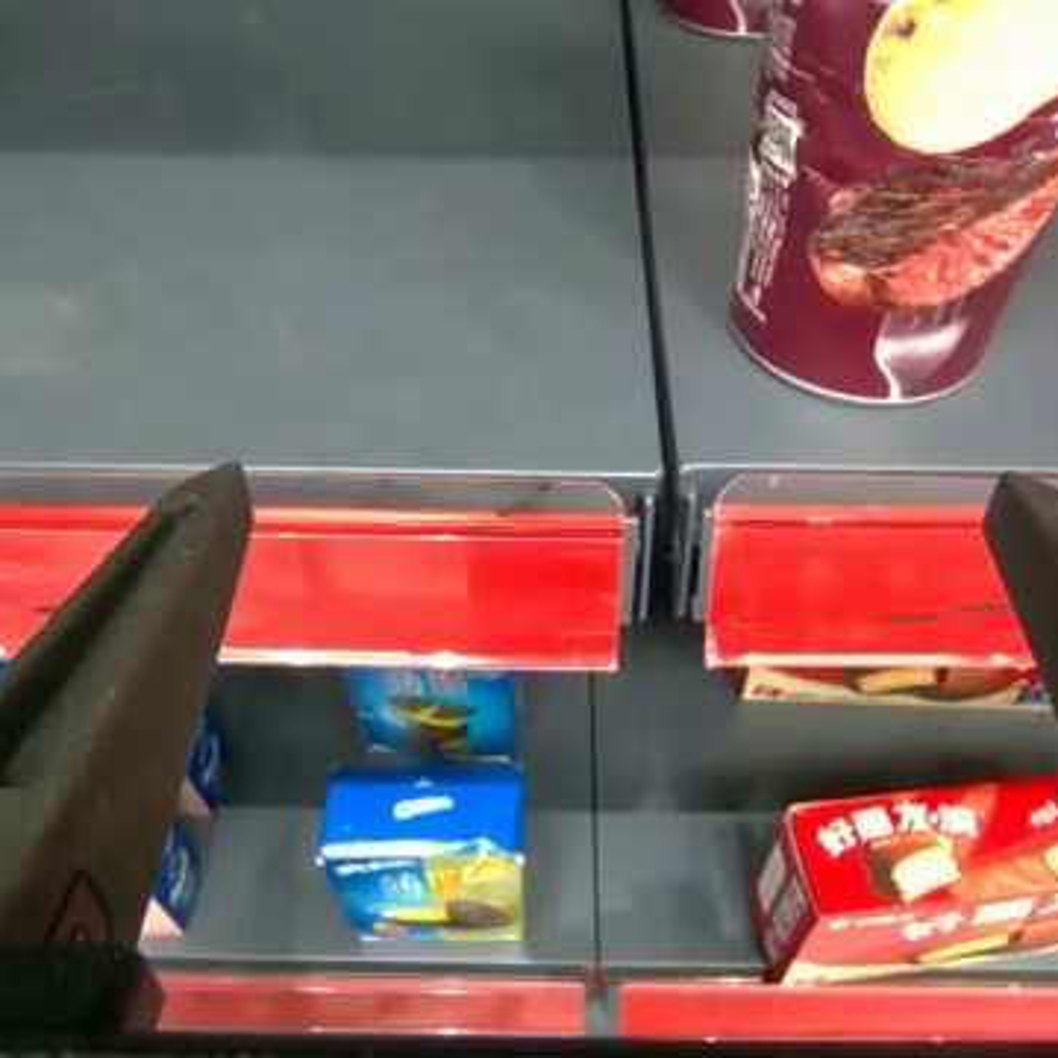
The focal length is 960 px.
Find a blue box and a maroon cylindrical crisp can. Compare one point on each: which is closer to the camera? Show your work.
Blue box: at (421, 827), depth ≈ 44.7 cm
Maroon cylindrical crisp can: at (930, 98), depth ≈ 17.5 cm
Depths: 17.5 < 44.7
Closer: maroon cylindrical crisp can
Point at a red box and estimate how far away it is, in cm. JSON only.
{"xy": [950, 877], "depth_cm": 45.6}
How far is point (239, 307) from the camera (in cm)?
25.6
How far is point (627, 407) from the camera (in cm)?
23.1
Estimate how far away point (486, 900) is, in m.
0.483
